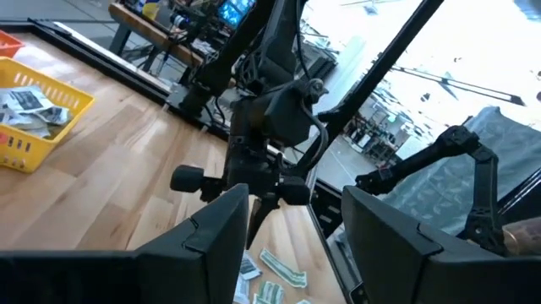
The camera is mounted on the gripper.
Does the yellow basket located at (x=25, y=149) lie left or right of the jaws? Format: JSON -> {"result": "left"}
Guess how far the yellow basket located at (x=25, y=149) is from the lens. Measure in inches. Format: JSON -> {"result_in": 11.2}
